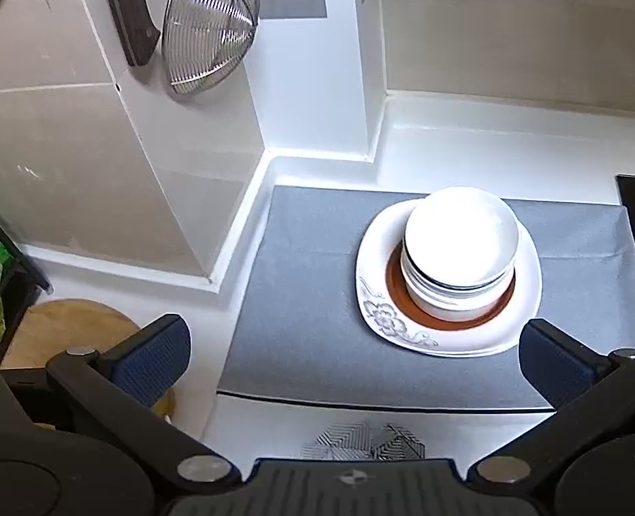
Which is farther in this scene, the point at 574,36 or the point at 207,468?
the point at 574,36

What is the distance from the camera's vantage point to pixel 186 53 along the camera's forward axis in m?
0.402

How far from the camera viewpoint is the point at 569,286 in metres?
0.554

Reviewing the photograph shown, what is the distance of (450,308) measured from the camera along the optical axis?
51.0 centimetres

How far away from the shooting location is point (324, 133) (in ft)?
2.125

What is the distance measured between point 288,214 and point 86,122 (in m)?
0.319

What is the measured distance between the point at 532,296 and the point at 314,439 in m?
0.280

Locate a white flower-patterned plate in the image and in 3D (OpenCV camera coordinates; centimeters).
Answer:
[524, 291], at (23.0, 4.1, 53.9)

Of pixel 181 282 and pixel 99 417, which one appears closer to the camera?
pixel 99 417

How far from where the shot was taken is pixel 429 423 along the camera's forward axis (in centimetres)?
49.1

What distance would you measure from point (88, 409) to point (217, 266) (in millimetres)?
509

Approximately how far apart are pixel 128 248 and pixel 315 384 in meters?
0.260

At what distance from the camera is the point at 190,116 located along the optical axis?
47.8 centimetres

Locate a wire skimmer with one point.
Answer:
(207, 18)

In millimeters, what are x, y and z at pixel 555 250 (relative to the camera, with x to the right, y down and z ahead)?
(294, -5, 586)

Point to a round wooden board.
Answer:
(68, 335)

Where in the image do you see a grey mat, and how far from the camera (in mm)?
(306, 291), 604 mm

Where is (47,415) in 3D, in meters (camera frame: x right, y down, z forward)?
(-0.056, 0.034, 0.092)

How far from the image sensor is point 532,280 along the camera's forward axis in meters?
0.542

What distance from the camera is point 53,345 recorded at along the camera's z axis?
58.6 cm

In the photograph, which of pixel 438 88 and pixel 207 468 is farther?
pixel 438 88
